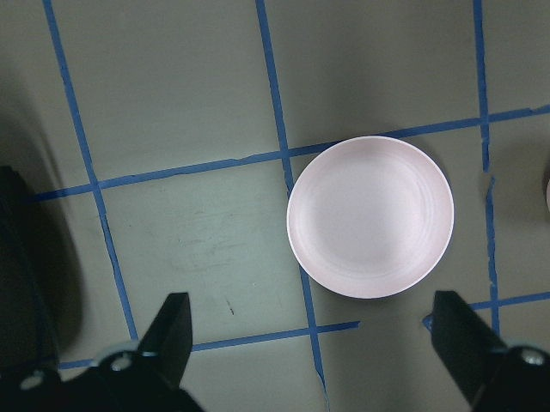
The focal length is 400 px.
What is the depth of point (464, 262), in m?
0.51
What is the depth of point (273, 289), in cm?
52.4
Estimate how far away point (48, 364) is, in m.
0.47
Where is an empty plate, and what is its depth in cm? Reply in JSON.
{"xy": [369, 215], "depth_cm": 49.8}
